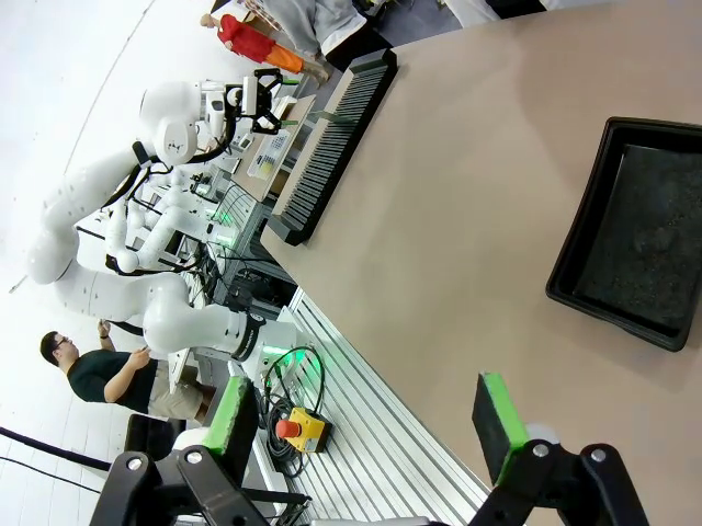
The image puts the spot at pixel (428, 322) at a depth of 0.5 m.
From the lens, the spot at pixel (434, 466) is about 0.6 m away.
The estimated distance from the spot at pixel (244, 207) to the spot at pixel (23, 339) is 3.0 m.
